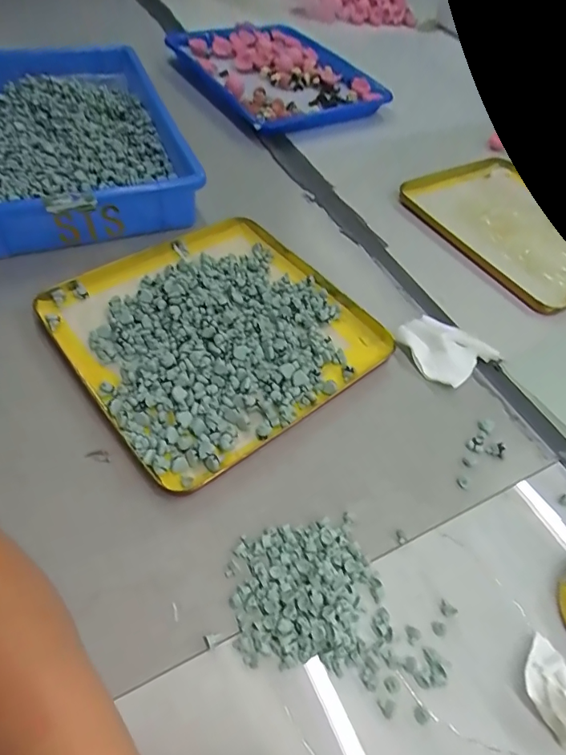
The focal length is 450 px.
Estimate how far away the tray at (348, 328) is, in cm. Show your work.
Opposite edges: (113, 426), (326, 278)
Actual span ≈ 23.1 cm
Span in pixels = sqrt((326 - 113)^2 + (426 - 278)^2) = 259 px
Distance from the camera = focal length * actual span / span in pixels = 450 * 23.1 / 259 = 40.1 cm
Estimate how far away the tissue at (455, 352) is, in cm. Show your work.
Opposite edges: (397, 330), (500, 359)
Actual span ≈ 9.8 cm
Span in pixels = sqrt((500 - 397)^2 + (359 - 330)^2) = 107 px
Distance from the camera = focal length * actual span / span in pixels = 450 * 9.8 / 107 = 41.2 cm
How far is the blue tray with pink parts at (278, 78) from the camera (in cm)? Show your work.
Opposite edges: (165, 37), (391, 99)
Actual span ≈ 36.8 cm
Span in pixels = sqrt((391 - 165)^2 + (99 - 37)^2) = 234 px
Distance from the camera = focal length * actual span / span in pixels = 450 * 36.8 / 234 = 70.8 cm
